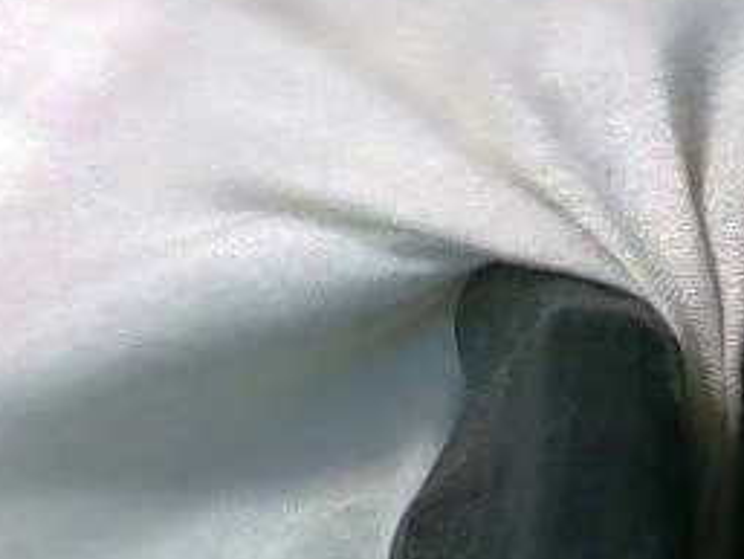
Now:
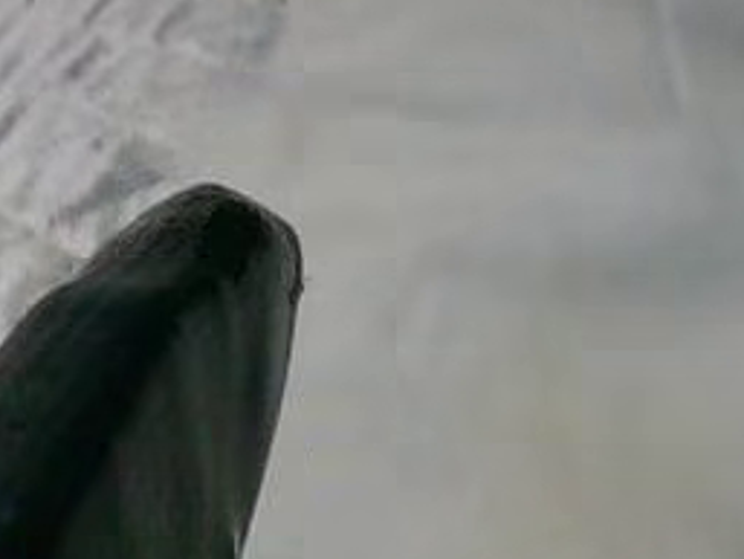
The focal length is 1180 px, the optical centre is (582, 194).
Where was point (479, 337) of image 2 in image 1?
hidden
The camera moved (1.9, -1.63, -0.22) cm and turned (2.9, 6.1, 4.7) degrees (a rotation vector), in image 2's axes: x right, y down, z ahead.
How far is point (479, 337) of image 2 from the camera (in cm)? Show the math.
Match in image 1: hidden, so can't triangulate
Depth by eye ≈ 20.6 cm
